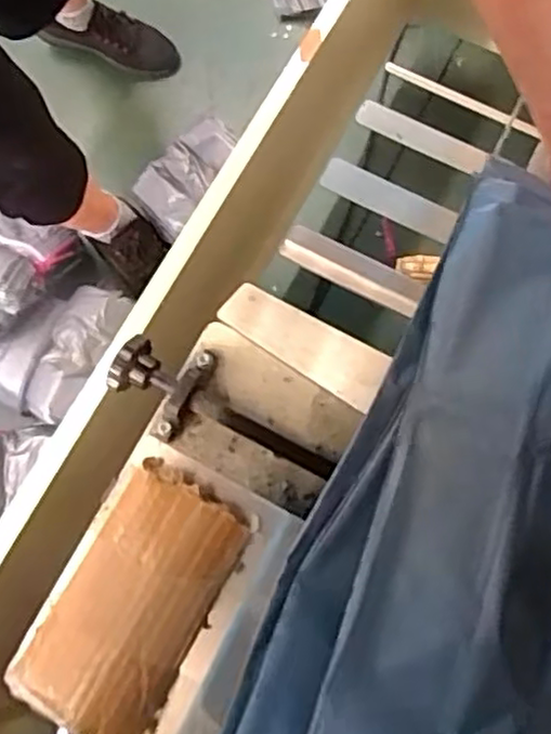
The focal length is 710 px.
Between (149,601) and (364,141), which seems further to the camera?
(364,141)

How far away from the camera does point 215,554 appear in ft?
1.650

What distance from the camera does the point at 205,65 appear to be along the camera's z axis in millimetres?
1208

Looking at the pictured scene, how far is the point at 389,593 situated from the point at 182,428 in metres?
0.337

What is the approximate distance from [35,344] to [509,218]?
0.869m

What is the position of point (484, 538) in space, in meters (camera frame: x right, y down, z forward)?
(0.084, 0.065, 0.298)

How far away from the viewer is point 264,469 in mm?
602

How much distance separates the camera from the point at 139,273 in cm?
107.1

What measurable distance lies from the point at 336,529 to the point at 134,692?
0.236 m

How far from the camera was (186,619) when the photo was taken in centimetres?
49.7

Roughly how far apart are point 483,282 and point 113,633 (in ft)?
1.075

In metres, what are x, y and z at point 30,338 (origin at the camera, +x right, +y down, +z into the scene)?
(-0.349, -0.051, 1.078)

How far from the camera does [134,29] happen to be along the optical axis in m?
1.125

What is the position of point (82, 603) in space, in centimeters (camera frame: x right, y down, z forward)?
(-11.9, 14.2, 50.7)

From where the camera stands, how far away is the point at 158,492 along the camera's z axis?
20.28 inches

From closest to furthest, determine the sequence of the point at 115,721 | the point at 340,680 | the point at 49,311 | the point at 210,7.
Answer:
the point at 340,680 < the point at 115,721 < the point at 49,311 < the point at 210,7

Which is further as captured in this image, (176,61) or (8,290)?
(176,61)

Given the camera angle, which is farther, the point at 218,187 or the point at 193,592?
the point at 218,187

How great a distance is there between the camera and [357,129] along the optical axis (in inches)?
44.06

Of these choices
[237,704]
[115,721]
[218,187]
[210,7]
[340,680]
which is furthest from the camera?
[210,7]

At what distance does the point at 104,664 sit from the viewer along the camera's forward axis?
0.493 metres

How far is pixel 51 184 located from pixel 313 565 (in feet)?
2.006

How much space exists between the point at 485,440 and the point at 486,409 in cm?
1.2
